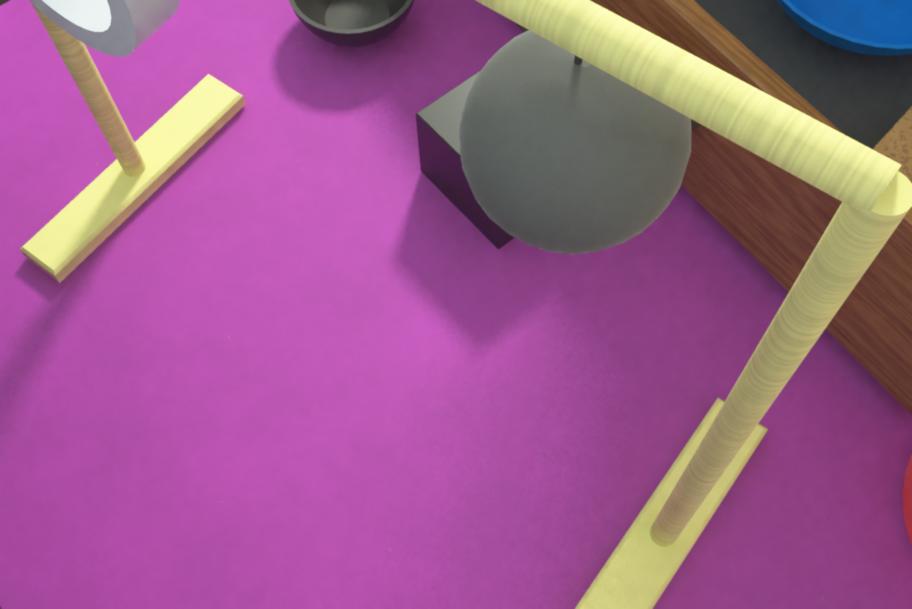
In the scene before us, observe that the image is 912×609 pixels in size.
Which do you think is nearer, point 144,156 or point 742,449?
point 742,449

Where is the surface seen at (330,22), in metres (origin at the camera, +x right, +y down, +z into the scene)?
(-0.083, -0.187, 0.669)

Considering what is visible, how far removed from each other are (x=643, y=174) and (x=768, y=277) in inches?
13.38

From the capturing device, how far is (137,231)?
1.978ft

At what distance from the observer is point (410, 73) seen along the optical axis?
25.71 inches

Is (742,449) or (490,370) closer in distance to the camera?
(742,449)

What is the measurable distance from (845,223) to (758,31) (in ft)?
1.462

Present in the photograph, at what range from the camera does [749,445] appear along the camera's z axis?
1.713ft

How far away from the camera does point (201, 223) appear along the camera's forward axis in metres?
0.604

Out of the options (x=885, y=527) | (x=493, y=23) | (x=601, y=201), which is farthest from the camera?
(x=493, y=23)

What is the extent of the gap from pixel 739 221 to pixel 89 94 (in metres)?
0.359

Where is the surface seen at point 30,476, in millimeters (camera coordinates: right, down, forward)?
(-225, 91, 535)

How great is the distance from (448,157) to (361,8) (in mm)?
168

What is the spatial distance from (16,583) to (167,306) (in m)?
0.166

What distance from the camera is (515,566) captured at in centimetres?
50.8

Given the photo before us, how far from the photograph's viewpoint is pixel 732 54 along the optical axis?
48.9 cm

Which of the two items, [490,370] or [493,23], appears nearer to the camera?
[490,370]

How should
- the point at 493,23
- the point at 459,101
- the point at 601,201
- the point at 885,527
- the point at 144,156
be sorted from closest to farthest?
the point at 601,201, the point at 885,527, the point at 459,101, the point at 144,156, the point at 493,23

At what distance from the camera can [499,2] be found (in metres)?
0.255

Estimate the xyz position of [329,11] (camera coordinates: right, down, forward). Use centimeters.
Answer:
(-8.4, -19.6, 67.3)

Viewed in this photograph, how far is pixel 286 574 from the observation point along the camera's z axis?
509 mm

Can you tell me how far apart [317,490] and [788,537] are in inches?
9.56

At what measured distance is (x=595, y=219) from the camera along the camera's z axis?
27.2 centimetres
